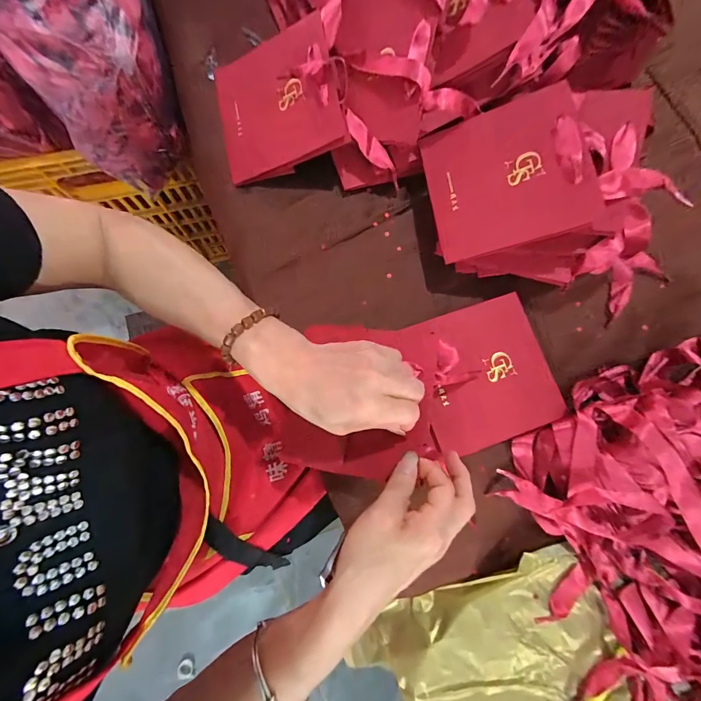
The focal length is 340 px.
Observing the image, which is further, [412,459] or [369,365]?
[412,459]

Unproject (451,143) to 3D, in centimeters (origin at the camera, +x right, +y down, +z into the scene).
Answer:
(10.3, -21.0, 34.7)

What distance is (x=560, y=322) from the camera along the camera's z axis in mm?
394

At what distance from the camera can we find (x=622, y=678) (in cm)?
32.1

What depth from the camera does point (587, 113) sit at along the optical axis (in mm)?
318

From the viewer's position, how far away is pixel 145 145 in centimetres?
46.3

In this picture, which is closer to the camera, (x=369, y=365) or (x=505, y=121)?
(x=369, y=365)

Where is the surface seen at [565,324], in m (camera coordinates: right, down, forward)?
(0.248, -0.030, 0.394)

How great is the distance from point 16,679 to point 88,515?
0.070m

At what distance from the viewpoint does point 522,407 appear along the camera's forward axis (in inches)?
13.63

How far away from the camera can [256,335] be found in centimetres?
26.2

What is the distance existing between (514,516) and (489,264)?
264 millimetres

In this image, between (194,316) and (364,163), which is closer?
(194,316)

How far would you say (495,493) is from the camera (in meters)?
0.347

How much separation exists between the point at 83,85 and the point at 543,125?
50.4 cm

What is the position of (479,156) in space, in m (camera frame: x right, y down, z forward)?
(0.128, -0.193, 0.339)

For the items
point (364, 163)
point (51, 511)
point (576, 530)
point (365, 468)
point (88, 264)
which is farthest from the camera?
point (364, 163)

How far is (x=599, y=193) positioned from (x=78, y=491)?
0.447 meters

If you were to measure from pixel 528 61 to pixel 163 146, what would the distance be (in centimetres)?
45.5

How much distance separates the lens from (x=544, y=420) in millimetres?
345

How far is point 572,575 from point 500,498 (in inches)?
3.92

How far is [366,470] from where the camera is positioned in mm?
302

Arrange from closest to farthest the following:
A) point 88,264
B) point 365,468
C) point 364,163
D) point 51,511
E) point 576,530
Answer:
1. point 51,511
2. point 88,264
3. point 365,468
4. point 576,530
5. point 364,163
